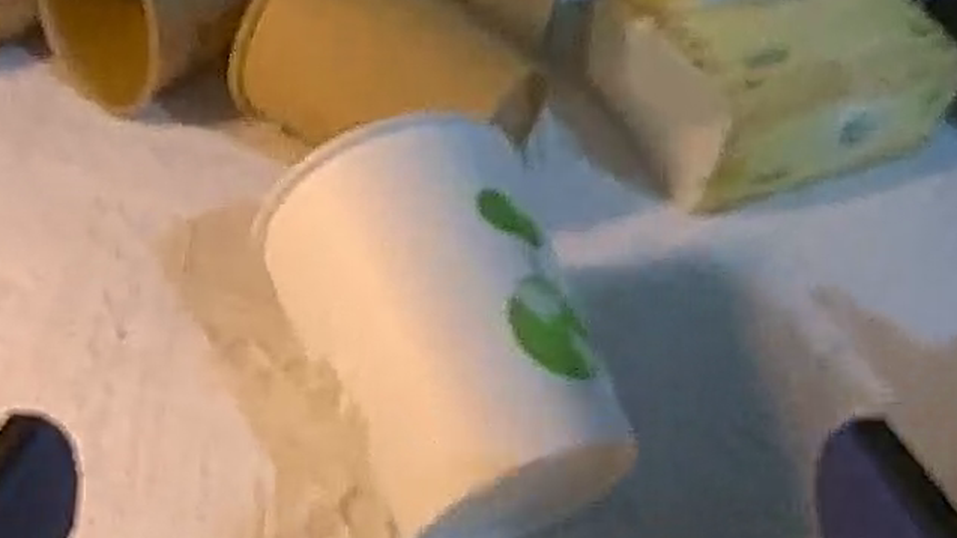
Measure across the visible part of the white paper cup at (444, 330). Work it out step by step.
Physical size ≈ 5.1 cm
Edge pixels: (336, 375), (564, 281)
Apparent size = √((564 - 336)² + (375 - 281)²) = 247 px
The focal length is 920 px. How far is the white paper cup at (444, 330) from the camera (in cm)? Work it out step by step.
Distance = focal length × physical size / apparent size = 920 × 5.1 / 247 = 19.0 cm
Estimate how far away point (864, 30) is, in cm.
29.4
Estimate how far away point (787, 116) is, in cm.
27.7
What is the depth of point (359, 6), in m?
0.267
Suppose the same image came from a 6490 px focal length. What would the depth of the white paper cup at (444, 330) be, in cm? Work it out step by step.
Distance = focal length × physical size / apparent size = 6490 × 5.1 / 247 = 134.0 cm
